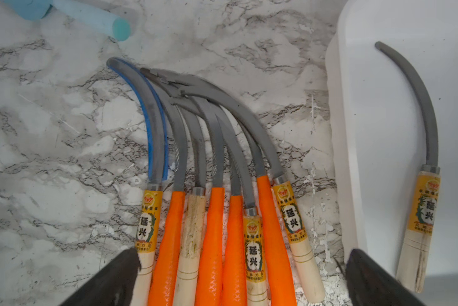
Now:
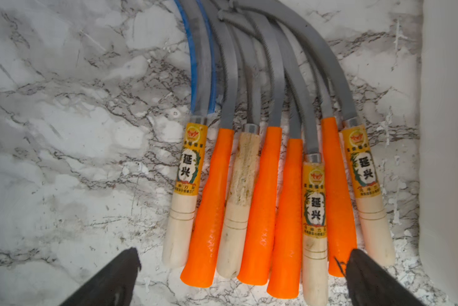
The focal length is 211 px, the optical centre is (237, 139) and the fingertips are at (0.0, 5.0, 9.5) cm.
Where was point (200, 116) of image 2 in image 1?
[155, 183]
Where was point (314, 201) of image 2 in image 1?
[251, 249]
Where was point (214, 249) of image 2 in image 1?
[169, 298]
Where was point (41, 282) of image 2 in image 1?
out of view
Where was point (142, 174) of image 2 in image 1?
[109, 234]
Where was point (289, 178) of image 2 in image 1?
[232, 229]
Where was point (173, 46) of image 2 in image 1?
[135, 126]
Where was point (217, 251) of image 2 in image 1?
[172, 301]
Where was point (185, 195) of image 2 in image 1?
[142, 252]
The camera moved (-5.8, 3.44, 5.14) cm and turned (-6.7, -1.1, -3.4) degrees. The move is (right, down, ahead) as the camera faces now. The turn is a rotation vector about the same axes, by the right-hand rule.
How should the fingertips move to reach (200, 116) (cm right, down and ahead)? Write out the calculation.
Same point in image 1: (155, 183)
Lens distortion: small
With the camera's turn undone = (155, 183) rotated by (6.7, 1.1, 3.4) degrees = (159, 153)
Disparity in x = 159 - 200 = -41 px
Pixels from centre = 159 - 237 = -78 px
Depth = (focal length * move right - pixels from centre * move ahead) / disparity = (211 * (-5.8) - (-78) * 5.14) / (-41) = (-1223.8 - (-400.92)) / (-41) = -822.88 / (-41) = 20.1 cm
Right of the camera ≈ -3.5 cm
Down from the camera ≈ -2.0 cm
Offset = (right, down, depth) - fingertips = (-3.5, -2.0, 20.1) - (0.0, 5.0, 9.5) = (-3.5, -7.0, 10.6) cm
Between the fingers? no
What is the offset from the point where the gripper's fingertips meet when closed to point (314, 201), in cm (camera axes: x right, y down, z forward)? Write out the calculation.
Same point in image 1: (251, 249)
Lens distortion: small
With the camera's turn undone = (251, 249) rotated by (6.7, 1.1, 3.4) degrees = (249, 220)
Disparity in x = 249 - 314 = -65 px
Pixels from centre = 249 - 237 = 12 px
Depth = (focal length * move right - pixels from centre * move ahead) / disparity = (211 * (-5.8) - 12 * 5.14) / (-65) = (-1223.8 - 61.68) / (-65) = -1285.48 / (-65) = 19.8 cm
Right of the camera ≈ 7.2 cm
Down from the camera ≈ 5.4 cm
Offset = (right, down, depth) - fingertips = (7.2, 5.4, 19.8) - (0.0, 5.0, 9.5) = (7.2, 0.4, 10.3) cm
Between the fingers? no
